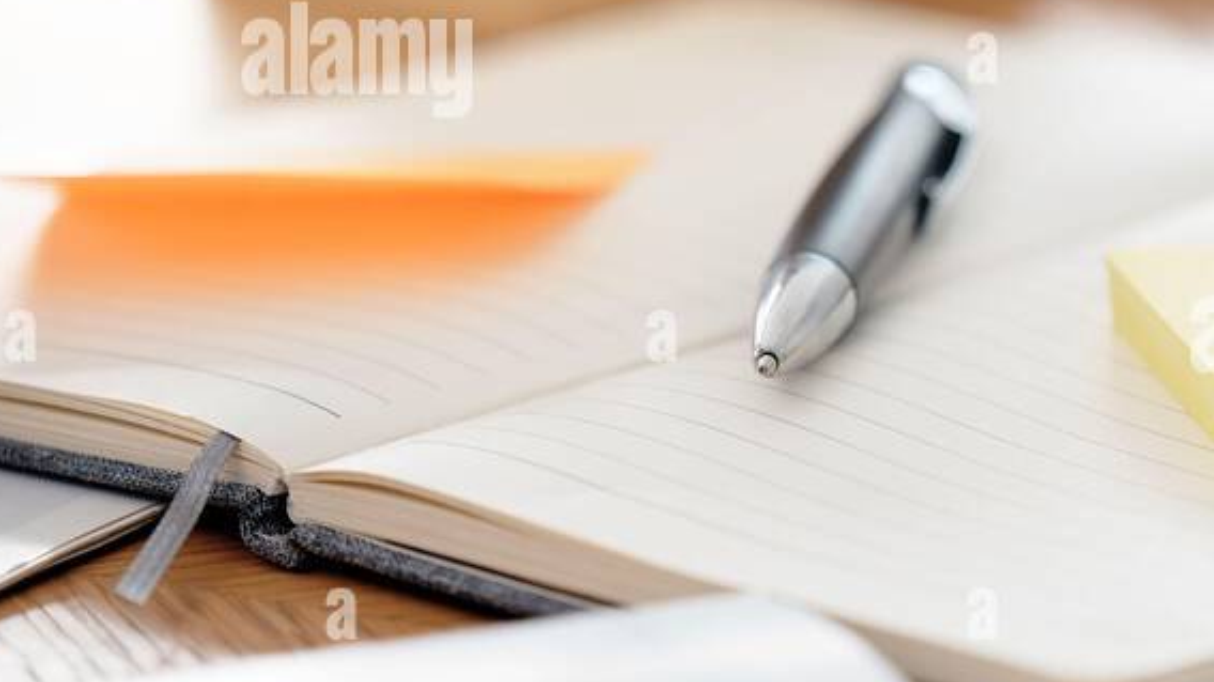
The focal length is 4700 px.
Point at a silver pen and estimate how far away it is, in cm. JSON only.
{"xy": [862, 217], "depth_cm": 54.7}
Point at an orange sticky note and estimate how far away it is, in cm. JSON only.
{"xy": [364, 178], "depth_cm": 56.5}
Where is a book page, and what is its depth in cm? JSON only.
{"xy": [1140, 503], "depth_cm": 48.1}
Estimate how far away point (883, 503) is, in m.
0.483
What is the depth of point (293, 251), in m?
0.560
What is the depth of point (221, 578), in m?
0.494
